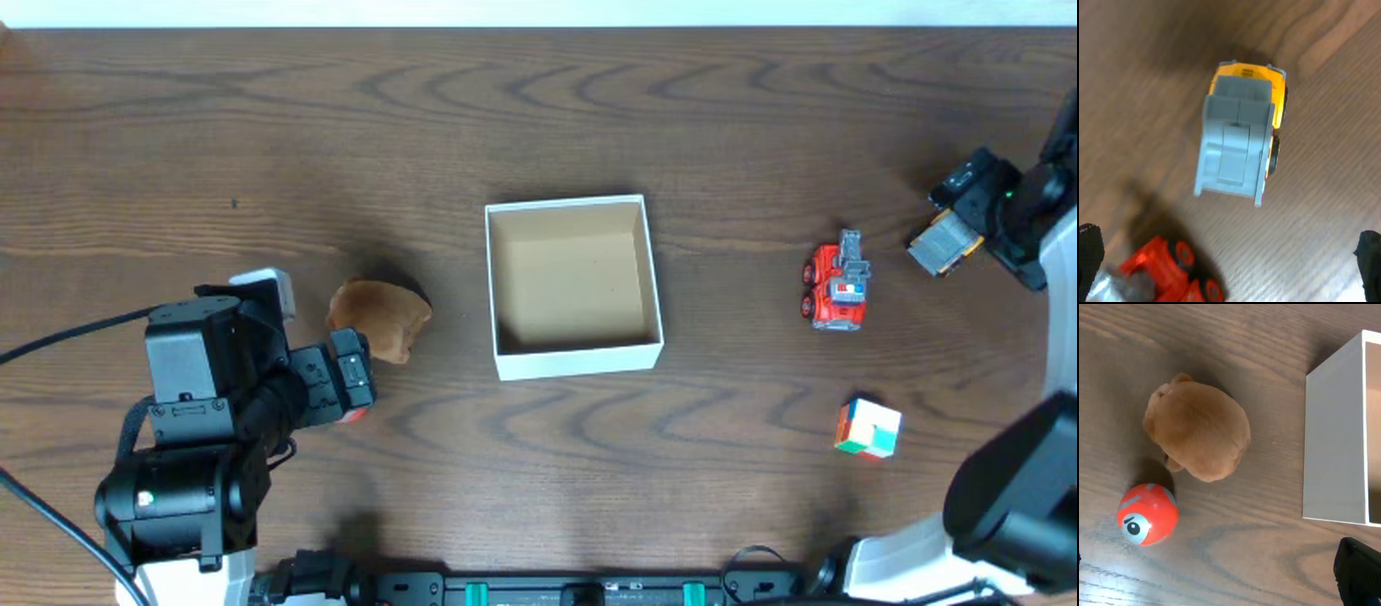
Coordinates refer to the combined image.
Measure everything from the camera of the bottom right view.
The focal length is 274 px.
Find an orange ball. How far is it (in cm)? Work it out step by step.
Pixel: (1147, 513)
Opposite edges: (1119, 526), (1175, 500)
Apparent size = sqrt((1175 - 1119)**2 + (526 - 500)**2) = 62 px
Physical size ~ 5.6 cm
Depth = focal length * physical size / apparent size = 274 * 5.6 / 62 = 24.7 cm
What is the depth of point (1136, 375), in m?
0.319
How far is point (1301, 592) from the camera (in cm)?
31.3
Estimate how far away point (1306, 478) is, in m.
0.327
